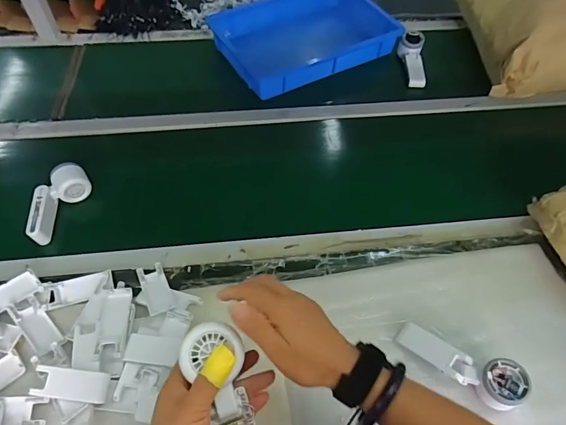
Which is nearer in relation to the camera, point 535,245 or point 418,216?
point 535,245

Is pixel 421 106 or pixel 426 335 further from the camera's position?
pixel 421 106

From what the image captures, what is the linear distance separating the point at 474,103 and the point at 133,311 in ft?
2.754

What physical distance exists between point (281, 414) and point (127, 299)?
0.910ft

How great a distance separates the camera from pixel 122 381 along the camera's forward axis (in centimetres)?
54.8

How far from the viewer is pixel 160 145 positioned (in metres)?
0.780

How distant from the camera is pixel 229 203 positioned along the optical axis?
0.807m

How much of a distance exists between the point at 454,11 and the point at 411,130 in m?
0.379

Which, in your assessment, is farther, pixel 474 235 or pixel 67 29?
pixel 67 29

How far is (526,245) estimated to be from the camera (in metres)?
0.697

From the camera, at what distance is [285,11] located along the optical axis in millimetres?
1108

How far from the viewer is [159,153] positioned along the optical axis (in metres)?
0.781

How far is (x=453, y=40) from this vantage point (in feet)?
3.297

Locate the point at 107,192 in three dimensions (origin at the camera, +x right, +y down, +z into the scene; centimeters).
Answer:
(-33.7, -3.9, 76.6)

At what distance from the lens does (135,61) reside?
3.291 feet

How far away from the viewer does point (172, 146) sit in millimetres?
783

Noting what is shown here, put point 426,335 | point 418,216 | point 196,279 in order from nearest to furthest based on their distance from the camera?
1. point 426,335
2. point 196,279
3. point 418,216

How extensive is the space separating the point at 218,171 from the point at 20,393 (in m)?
0.475

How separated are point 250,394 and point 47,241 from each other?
51.4 cm

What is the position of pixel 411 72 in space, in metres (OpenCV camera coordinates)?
(0.315, -0.342, 0.975)

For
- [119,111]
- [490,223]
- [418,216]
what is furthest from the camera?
[418,216]

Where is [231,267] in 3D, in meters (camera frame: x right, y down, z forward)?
(-0.086, 0.092, 0.671)

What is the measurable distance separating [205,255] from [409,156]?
25.12 inches
